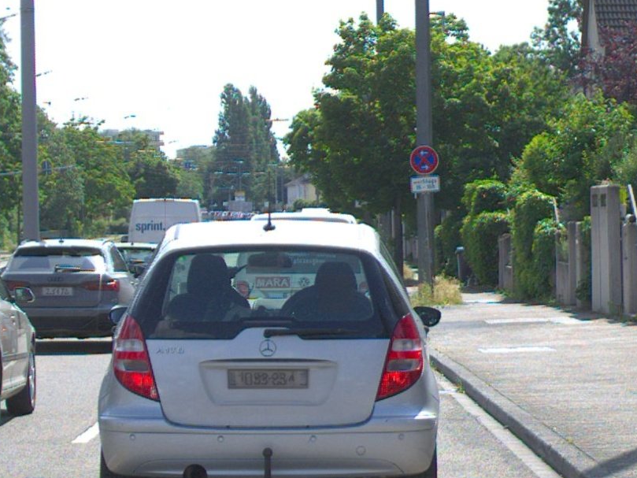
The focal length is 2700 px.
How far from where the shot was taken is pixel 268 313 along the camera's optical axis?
46.2 feet

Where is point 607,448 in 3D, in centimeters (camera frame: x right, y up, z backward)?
(186, -134, -1735)

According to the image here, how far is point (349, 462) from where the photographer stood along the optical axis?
13090 millimetres

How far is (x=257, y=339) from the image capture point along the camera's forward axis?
13.1 m

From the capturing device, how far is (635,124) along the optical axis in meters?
59.7

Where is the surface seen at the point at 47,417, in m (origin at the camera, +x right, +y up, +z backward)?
(-2.19, -1.44, -21.83)

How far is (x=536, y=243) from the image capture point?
2538 inches

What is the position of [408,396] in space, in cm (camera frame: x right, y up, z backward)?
(44, -77, -1325)

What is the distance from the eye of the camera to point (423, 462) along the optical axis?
1313 centimetres

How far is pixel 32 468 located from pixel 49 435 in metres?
2.97

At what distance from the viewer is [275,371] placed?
1313cm

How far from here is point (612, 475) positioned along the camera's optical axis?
51.7 ft

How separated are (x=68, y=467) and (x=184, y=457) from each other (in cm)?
416

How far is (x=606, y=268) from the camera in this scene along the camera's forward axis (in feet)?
159
